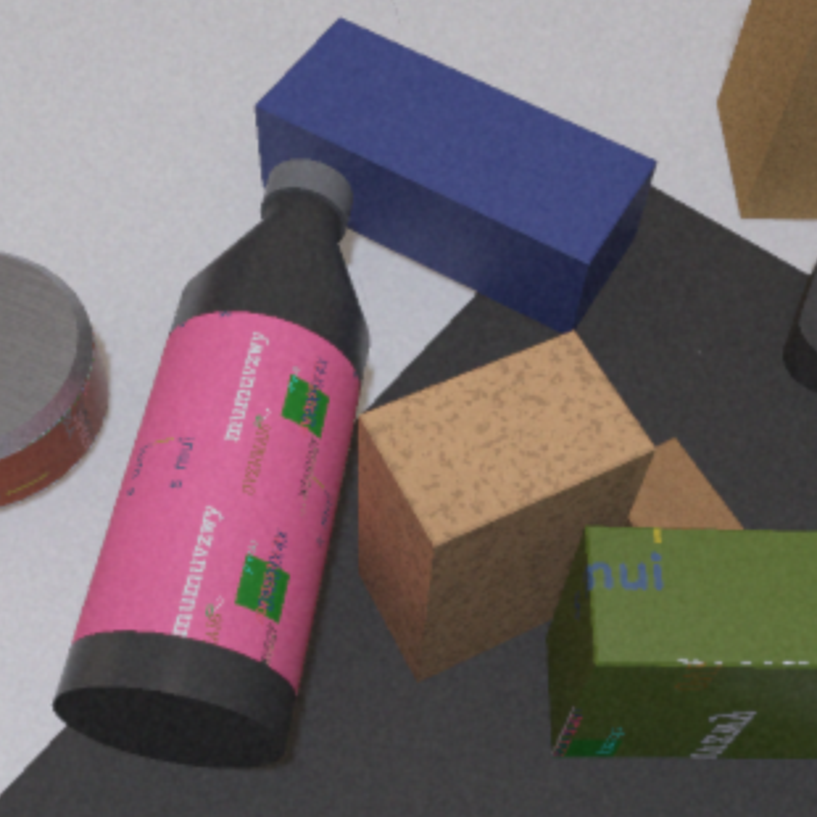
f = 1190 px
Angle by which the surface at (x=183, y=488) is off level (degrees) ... 12
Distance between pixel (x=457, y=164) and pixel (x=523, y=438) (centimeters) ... 15.3
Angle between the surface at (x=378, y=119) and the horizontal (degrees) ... 0
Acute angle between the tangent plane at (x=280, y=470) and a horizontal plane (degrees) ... 34
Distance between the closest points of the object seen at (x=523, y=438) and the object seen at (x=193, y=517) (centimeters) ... 0.8
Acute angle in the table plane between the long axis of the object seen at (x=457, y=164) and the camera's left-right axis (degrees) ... 31
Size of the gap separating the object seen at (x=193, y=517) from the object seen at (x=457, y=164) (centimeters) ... 1.0
